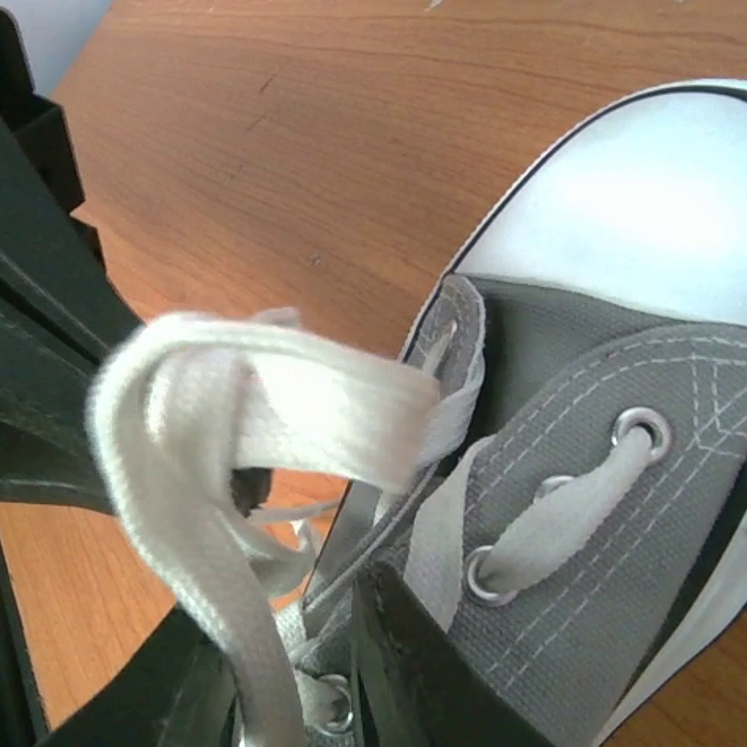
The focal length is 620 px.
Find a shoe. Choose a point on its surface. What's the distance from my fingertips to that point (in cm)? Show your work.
Where the fingertips would meet: at (295, 595), depth ≈ 9.5 cm
Shoe: at (577, 508), depth ≈ 9.3 cm
Forward = object depth - fingertip depth = 9.3 - 9.5 = -0.2 cm
Right of the fingertips ≈ 4.3 cm
Down from the fingertips ≈ -1.4 cm
Straight-line distance = √(forward² + right² + down²) = √((-0.2)² + 4.3² + (-1.4)²) = 4.5 cm
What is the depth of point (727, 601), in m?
0.106
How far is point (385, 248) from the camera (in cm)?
21.6
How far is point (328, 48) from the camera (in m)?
0.291
